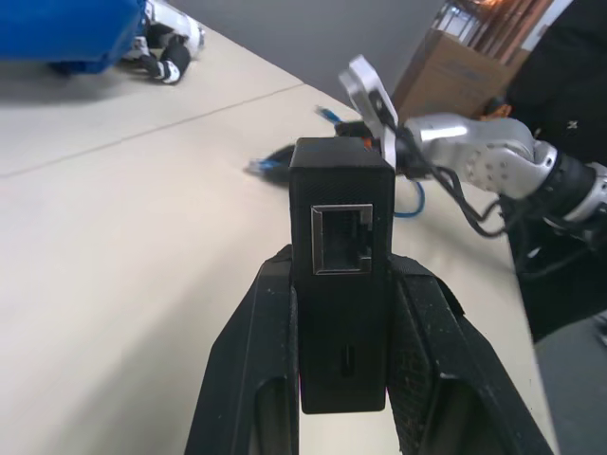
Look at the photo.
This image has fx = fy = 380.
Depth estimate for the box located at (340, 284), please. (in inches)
Depth: 2.9 in.

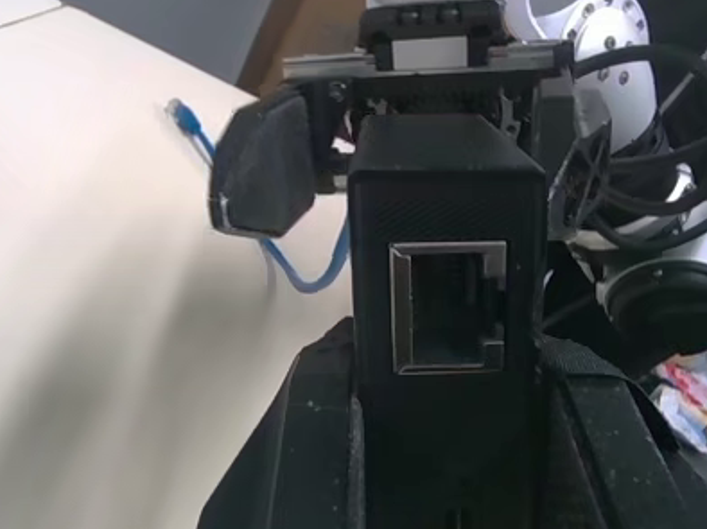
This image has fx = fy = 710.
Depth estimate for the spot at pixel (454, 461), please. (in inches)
Depth: 3.1 in.

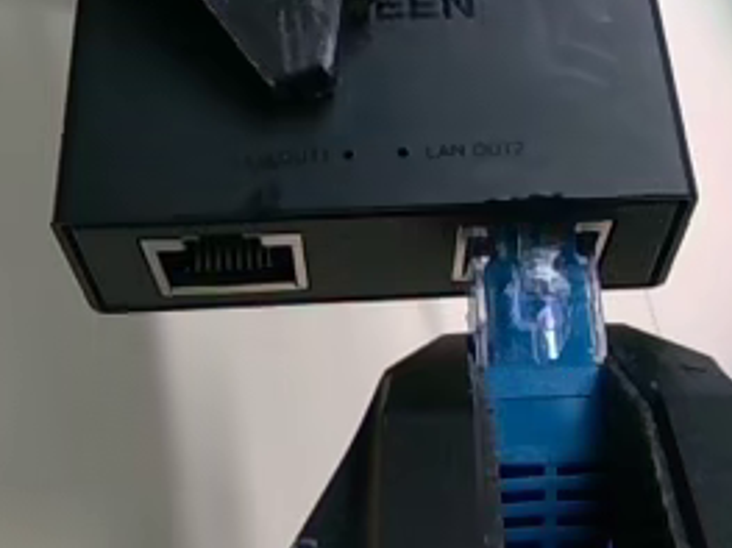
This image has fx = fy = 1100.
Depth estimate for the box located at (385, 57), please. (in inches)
Depth: 4.2 in.

